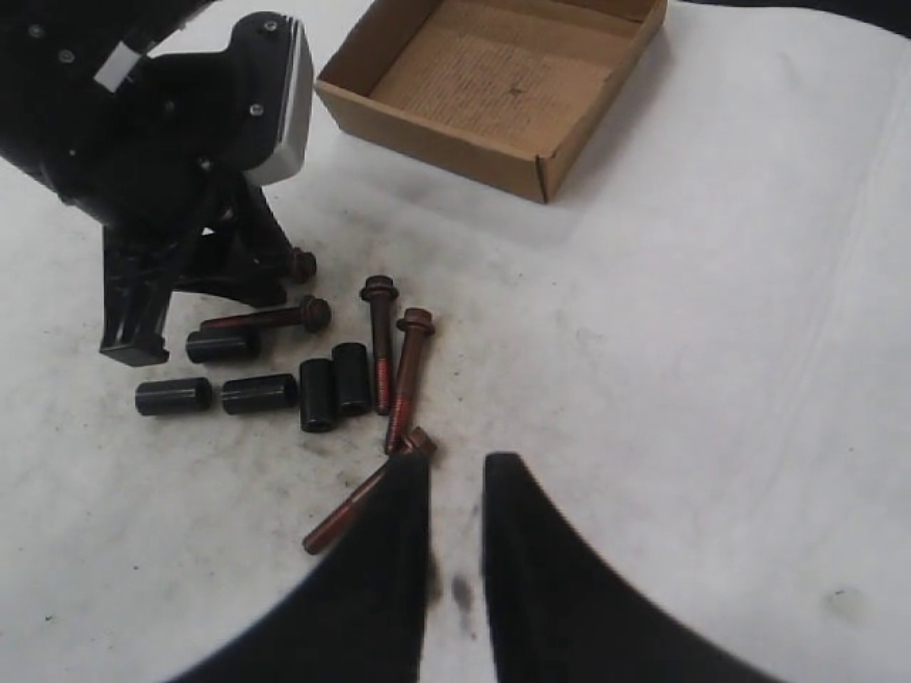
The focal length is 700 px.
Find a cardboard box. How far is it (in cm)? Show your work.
Location: (491, 86)
Endpoints: (322, 101), (612, 101)
Apparent size = 612 − 322 = 290 px
Actual size ≈ 16.9 cm
Depth = focal length × actual size / apparent size = 700 × 16.9 / 290 = 40.8 cm
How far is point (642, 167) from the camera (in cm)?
38.3
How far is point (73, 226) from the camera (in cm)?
44.9
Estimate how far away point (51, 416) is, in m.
0.39
